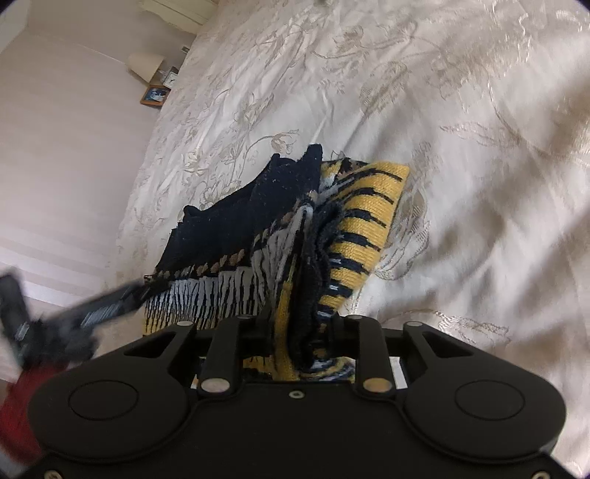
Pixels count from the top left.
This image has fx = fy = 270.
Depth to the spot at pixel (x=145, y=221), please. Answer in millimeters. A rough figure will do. Around 573 millimetres.
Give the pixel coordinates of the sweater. (x=364, y=226)
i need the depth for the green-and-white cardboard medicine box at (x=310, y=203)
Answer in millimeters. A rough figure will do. I can't find the green-and-white cardboard medicine box in this picture.
